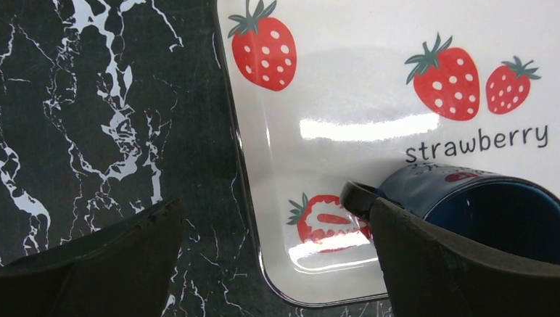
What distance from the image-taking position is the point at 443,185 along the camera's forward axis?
6.29 inches

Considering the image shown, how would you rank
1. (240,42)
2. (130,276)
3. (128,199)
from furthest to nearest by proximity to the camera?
(128,199) > (240,42) > (130,276)

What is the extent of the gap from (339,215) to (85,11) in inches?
9.34

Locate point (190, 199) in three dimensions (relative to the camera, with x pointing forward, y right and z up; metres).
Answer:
(0.241, -0.069, -0.032)

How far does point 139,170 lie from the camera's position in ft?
0.782

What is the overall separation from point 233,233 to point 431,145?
0.539ft

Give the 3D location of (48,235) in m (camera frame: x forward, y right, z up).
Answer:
(0.245, -0.183, -0.061)

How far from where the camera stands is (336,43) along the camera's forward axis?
0.732 ft

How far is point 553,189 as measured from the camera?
23.5cm

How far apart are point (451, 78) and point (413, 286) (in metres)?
0.180

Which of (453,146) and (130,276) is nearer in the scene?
(130,276)

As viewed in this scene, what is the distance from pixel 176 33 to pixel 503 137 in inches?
9.91

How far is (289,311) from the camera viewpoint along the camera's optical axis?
25.2 cm

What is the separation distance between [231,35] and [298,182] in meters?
0.114

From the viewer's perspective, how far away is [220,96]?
0.231 meters

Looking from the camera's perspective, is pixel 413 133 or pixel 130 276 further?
pixel 413 133

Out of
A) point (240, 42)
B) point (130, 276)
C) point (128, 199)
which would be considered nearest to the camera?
point (130, 276)

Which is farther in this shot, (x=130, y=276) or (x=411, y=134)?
(x=411, y=134)

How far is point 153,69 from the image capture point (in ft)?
0.753

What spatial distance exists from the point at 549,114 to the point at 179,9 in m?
0.281

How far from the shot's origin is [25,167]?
0.782 feet

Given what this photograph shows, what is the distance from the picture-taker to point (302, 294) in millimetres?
235

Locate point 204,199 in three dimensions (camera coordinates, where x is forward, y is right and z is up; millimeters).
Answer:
(241, -58, -31)
